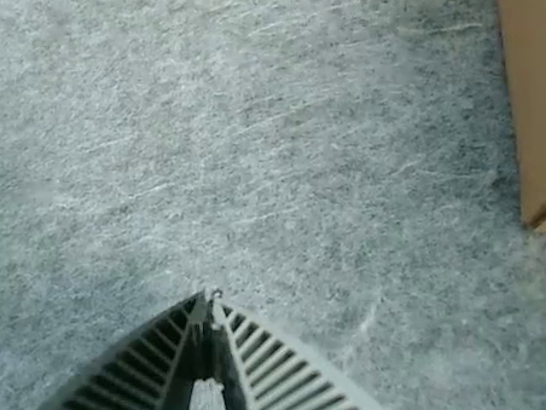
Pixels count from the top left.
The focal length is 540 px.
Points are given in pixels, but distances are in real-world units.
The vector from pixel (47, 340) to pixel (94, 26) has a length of 5.1 in.
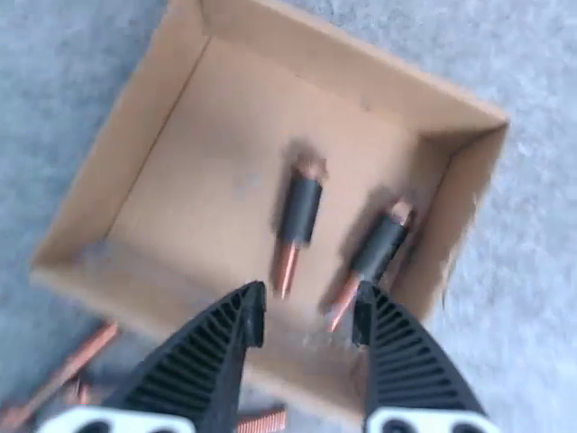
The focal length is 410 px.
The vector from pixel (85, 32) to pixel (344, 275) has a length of 7.7 in.
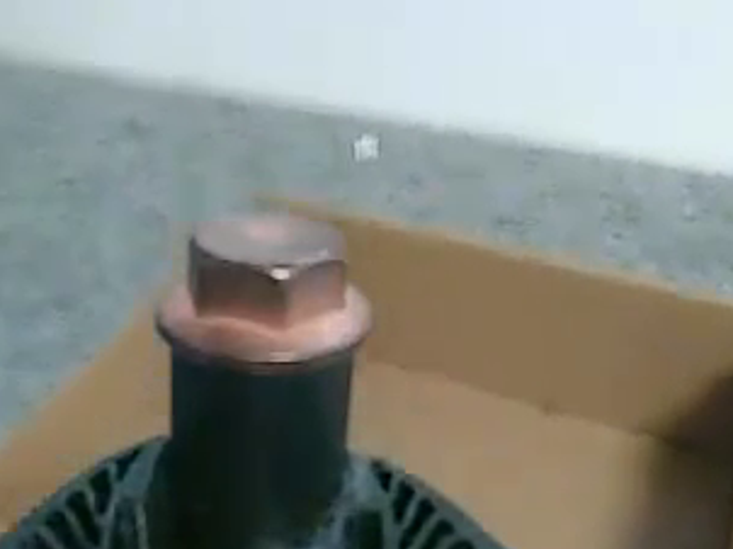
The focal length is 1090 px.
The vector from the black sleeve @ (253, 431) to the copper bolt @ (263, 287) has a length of 0.6 in.
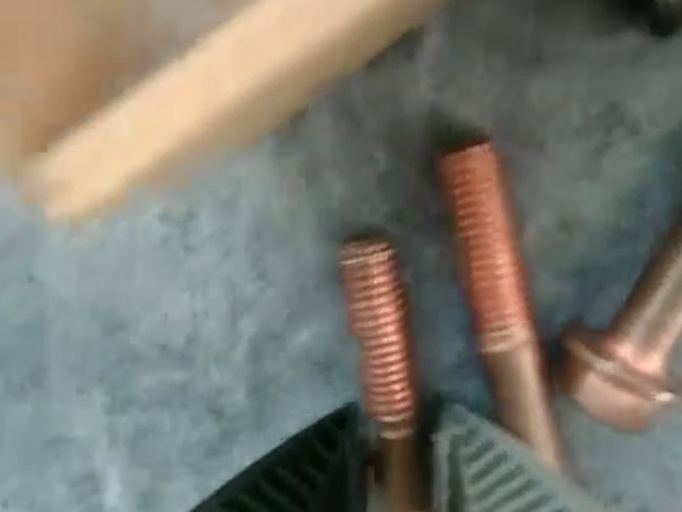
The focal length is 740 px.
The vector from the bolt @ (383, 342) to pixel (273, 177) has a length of 1.2 in.
